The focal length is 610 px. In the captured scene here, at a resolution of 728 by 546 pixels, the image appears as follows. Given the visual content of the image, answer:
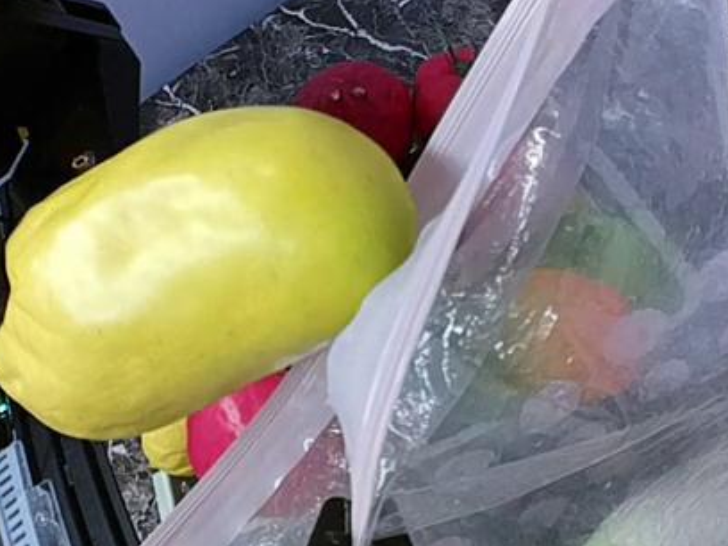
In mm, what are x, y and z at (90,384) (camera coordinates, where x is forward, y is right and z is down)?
(108, -52, 22)

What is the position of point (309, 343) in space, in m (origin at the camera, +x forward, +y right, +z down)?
(0.103, -0.009, 0.012)

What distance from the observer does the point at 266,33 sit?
0.630 meters

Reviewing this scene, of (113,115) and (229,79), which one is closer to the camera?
(113,115)

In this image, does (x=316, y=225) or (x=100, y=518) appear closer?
(x=316, y=225)

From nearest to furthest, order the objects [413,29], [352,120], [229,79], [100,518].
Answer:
[352,120] → [100,518] → [413,29] → [229,79]

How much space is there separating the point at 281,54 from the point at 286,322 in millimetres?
556

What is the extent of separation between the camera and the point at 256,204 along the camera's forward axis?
3.72 inches

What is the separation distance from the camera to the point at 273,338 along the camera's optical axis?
0.101 metres

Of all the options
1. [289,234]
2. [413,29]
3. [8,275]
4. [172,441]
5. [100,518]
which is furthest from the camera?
[413,29]

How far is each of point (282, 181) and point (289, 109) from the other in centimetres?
1.8

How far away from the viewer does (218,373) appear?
10.7 cm

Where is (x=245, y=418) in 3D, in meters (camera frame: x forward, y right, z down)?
(0.234, -0.046, 0.058)

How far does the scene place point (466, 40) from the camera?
51.8 cm

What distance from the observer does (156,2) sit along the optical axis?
0.606 metres

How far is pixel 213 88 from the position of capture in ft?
1.995

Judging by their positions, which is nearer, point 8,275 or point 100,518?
point 8,275

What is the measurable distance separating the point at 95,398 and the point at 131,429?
0.012m

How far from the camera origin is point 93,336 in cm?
10.4

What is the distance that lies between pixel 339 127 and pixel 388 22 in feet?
1.692

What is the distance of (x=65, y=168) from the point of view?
0.610ft

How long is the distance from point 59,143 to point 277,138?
0.121m

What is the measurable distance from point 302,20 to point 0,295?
0.576m
